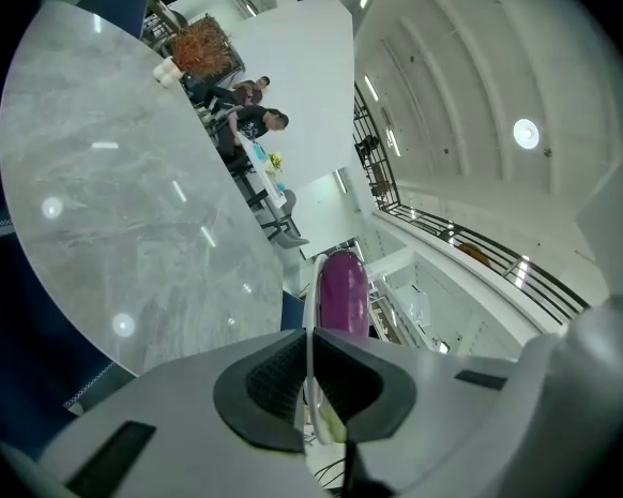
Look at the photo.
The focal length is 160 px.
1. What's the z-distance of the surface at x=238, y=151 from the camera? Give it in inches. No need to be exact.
63in.
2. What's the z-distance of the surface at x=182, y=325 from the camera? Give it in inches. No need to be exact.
8in.
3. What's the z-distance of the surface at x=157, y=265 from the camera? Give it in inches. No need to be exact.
8in.
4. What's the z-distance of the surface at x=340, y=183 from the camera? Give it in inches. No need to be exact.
211in.
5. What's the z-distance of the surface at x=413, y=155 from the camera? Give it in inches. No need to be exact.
225in.
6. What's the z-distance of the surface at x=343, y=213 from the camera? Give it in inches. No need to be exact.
229in.
